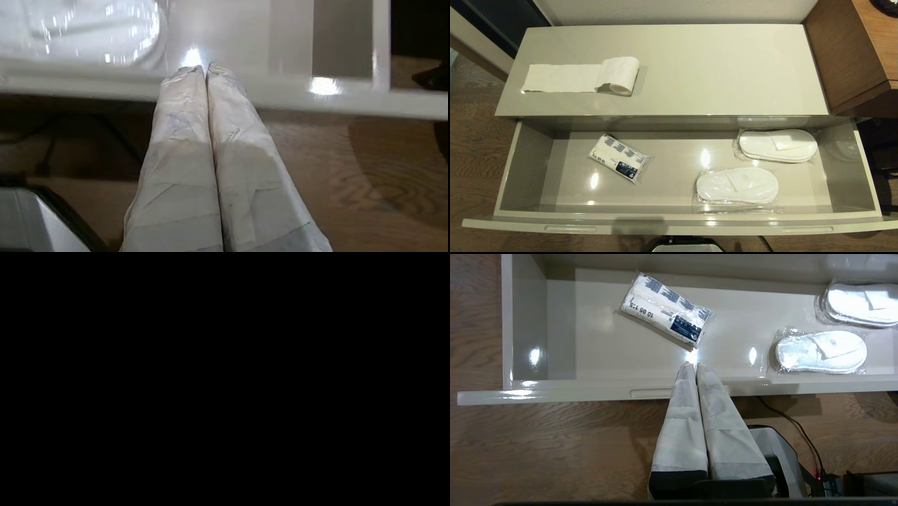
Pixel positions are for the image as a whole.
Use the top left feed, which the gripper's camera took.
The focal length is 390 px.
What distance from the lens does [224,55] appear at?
1.531 ft

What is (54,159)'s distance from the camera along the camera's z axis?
2.682 feet

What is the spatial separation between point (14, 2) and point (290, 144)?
2.086 ft

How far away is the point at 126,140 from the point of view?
839 millimetres

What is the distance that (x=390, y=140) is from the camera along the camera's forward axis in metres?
0.92

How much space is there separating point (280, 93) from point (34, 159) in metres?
0.71

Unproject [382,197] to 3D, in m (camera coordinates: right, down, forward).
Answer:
(0.345, 0.154, 0.914)

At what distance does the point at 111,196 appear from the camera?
0.83 m

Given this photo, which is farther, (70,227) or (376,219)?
(376,219)

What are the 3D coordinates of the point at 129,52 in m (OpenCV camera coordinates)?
(-0.105, -0.083, 0.421)

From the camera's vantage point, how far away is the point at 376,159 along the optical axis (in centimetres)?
91.2

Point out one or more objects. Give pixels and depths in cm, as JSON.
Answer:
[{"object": "slippers", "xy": [48, 24], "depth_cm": 40.9}]

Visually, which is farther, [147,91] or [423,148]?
[423,148]

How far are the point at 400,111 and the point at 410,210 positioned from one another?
2.405 ft

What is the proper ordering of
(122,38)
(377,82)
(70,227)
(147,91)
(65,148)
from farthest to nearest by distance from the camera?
1. (65,148)
2. (70,227)
3. (122,38)
4. (377,82)
5. (147,91)

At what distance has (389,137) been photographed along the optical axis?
915mm

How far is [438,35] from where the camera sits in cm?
92.6

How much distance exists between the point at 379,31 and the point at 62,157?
2.286ft
